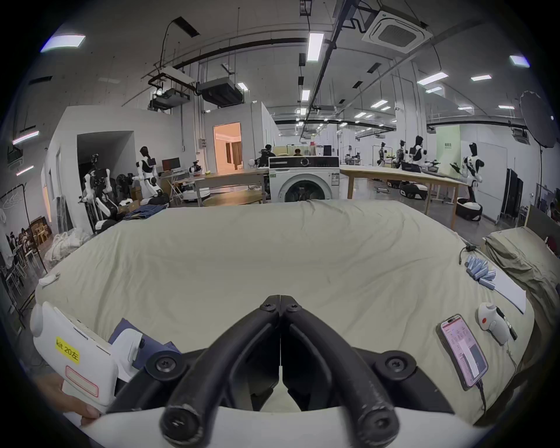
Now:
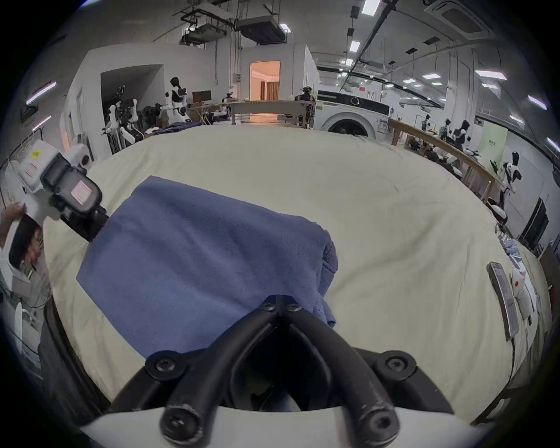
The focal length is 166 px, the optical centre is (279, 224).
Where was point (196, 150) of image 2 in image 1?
[157, 255]
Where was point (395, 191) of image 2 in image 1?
[326, 284]
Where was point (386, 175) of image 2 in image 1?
[323, 262]
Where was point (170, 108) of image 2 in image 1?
[141, 178]
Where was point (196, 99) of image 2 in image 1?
[166, 167]
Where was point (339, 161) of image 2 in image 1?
[277, 257]
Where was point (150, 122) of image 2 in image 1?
[124, 192]
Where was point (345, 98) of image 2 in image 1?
[296, 160]
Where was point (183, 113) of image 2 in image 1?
[154, 183]
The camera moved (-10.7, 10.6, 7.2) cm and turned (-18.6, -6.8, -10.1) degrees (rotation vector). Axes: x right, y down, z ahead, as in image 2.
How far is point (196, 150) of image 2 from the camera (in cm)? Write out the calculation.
In image 1: (157, 255)
Lens distortion: too large to triangulate
Depth by eye ≈ 43.6 cm
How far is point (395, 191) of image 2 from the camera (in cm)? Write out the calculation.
In image 1: (326, 284)
Lens distortion: too large to triangulate
Depth by eye ≈ 28.3 cm
